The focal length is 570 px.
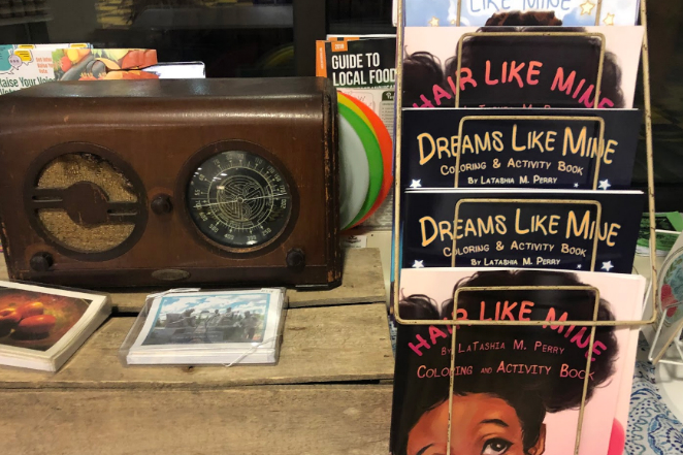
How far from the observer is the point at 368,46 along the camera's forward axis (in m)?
0.98

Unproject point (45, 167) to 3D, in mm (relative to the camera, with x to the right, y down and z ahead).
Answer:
(-401, -81, 772)

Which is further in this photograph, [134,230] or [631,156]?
[134,230]

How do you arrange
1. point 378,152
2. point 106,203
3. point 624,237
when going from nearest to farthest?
1. point 624,237
2. point 106,203
3. point 378,152

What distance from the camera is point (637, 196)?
0.64 m

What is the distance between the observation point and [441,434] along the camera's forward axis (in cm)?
72

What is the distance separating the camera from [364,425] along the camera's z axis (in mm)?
721

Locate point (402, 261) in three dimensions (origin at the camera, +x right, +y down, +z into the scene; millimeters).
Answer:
(74, 41, 689)

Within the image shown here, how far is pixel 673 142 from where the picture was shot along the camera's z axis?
1.25 metres

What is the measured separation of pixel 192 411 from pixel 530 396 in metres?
0.42

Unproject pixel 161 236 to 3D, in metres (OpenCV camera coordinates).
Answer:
(-0.25, 0.01, 0.80)

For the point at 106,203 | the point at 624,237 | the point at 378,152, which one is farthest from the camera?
the point at 378,152

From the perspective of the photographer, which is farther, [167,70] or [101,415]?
[167,70]

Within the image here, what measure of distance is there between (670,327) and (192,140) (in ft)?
2.43

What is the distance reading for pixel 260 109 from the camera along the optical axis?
75cm

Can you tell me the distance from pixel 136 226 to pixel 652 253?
0.67 m

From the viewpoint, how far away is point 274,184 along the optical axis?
782mm

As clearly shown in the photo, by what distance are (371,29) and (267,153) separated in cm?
51

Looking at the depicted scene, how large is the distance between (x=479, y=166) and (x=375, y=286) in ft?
0.91

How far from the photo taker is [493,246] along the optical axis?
0.68m

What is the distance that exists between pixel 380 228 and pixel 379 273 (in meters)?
0.16

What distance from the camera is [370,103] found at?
100cm
